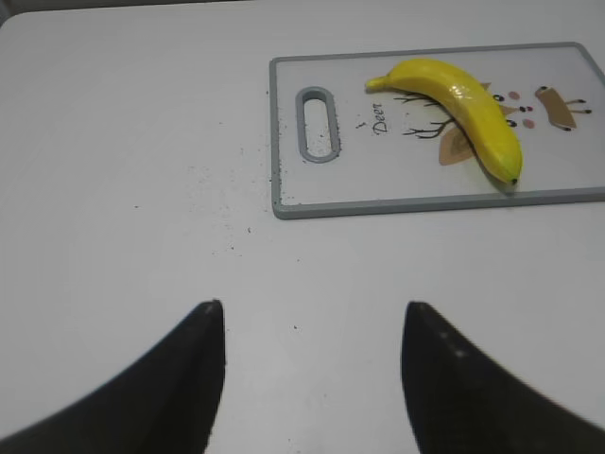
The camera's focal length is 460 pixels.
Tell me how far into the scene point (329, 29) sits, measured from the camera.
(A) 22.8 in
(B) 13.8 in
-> A
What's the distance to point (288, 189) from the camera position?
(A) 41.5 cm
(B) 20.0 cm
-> A
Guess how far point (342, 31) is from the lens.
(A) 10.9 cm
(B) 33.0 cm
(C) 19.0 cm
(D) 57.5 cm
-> D
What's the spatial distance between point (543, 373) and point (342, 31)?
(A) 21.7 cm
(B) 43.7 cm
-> B
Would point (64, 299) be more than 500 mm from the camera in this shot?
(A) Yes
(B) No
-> B
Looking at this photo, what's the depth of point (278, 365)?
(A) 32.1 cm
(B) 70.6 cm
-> A
